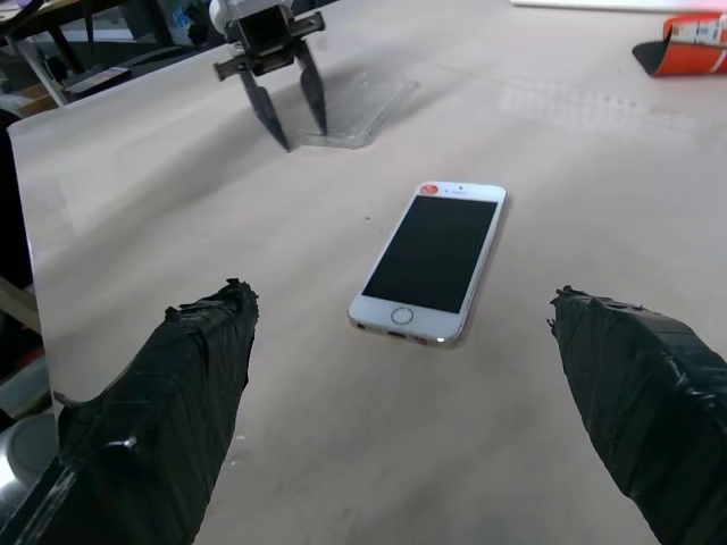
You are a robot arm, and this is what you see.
Depth estimate for pixel (194, 521), please. In millimetres, please.
Answer: 70 millimeters
How far from pixel (63, 375) is pixel (509, 209)? In millimetres, please.
Answer: 256 millimeters
Which has more distance from the camera: pixel (509, 209) or pixel (470, 374)?
Answer: Pixel (509, 209)
